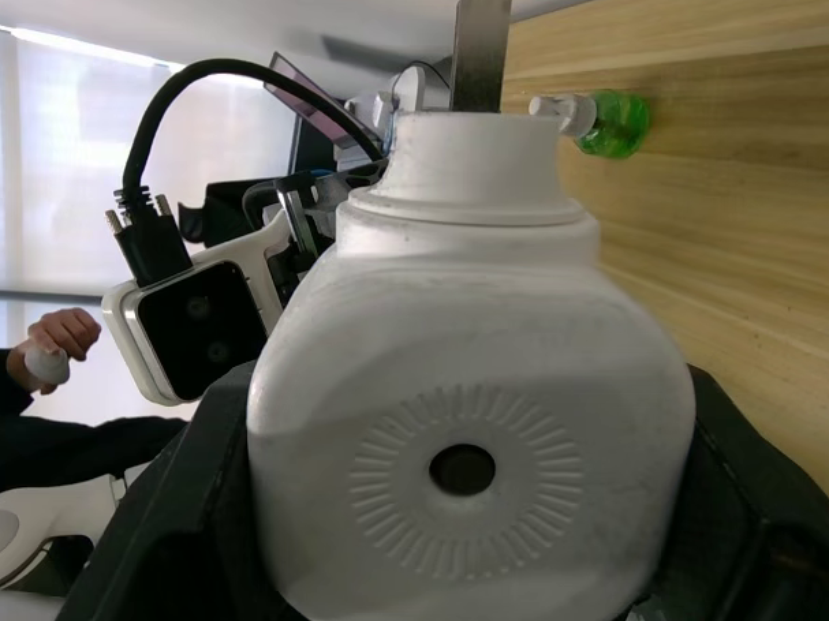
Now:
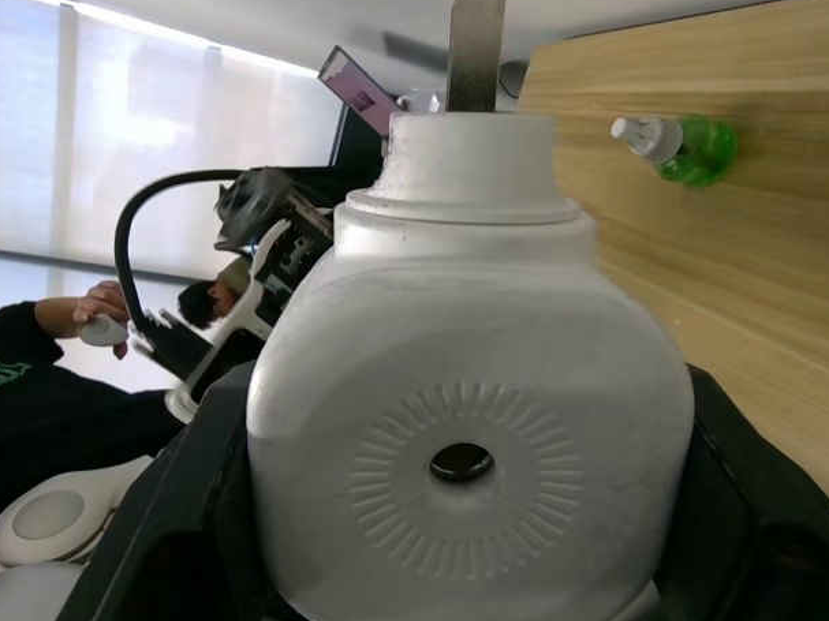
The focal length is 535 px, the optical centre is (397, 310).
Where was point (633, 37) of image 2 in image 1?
[551, 21]
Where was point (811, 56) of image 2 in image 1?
[704, 25]
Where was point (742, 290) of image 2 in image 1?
[663, 252]
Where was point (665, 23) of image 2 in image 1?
[579, 6]
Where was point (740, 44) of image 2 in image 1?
[644, 19]
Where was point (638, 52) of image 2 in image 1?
[557, 35]
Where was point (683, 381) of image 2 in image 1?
on the gripper
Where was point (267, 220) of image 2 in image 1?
moved
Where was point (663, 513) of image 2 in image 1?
on the gripper
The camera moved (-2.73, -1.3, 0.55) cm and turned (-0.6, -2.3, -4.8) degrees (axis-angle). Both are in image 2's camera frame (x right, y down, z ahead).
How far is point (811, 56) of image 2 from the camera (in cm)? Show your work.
In image 1: (704, 25)
Lens distortion: too large to triangulate
Depth ≈ 31.2 cm
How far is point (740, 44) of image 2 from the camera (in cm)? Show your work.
In image 1: (644, 19)
Lens distortion: too large to triangulate
Depth ≈ 35.8 cm
